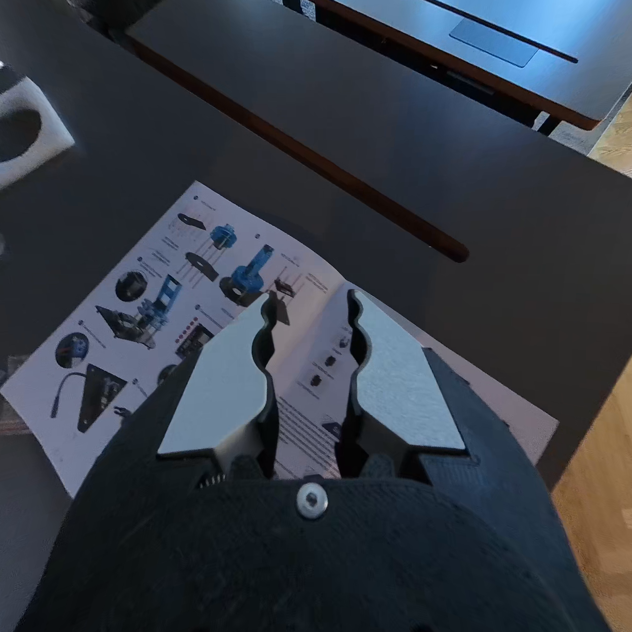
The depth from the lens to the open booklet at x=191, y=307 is 252 millimeters.
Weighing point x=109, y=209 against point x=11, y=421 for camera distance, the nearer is point x=11, y=421.
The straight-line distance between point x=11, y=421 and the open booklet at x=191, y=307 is 197 millimeters.
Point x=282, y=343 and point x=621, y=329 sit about 295 millimeters from each other.
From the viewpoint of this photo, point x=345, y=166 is 289 millimeters away.
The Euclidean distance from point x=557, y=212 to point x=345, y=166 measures 216 millimeters.
